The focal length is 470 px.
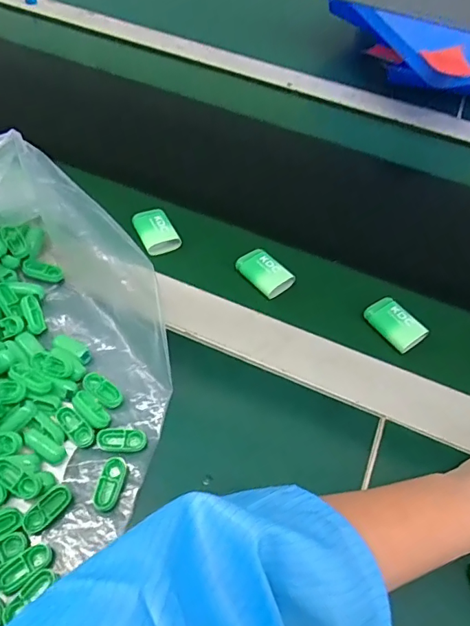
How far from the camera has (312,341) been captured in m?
0.403

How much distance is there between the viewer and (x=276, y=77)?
685 millimetres

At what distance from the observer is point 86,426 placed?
1.113 ft

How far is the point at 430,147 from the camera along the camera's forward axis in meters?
0.639

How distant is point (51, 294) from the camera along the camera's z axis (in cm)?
42.0

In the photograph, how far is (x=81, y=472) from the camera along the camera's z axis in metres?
0.327

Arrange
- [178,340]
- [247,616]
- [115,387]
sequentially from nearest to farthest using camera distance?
[247,616] → [115,387] → [178,340]

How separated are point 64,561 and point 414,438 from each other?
26.3 cm

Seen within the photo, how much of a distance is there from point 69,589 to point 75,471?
140 mm

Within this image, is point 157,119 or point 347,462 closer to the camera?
point 347,462

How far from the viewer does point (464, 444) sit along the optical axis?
0.367 meters

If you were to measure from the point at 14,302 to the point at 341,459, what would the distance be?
301 mm

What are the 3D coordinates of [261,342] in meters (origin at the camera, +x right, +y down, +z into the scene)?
(0.023, 0.025, 0.400)

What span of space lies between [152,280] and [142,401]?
0.092 m

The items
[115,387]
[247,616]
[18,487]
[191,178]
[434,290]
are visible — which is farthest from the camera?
[191,178]

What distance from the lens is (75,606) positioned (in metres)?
0.184

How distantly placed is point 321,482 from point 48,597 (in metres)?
0.266

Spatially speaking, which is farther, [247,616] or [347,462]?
[347,462]

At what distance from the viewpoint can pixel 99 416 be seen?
1.127 feet

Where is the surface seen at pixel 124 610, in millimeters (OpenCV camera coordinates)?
(-43, 116, 183)

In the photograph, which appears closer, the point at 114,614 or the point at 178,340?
the point at 114,614

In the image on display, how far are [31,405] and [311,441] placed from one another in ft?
0.734

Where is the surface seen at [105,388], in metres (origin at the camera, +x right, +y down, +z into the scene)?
(-0.099, 0.058, 0.359)
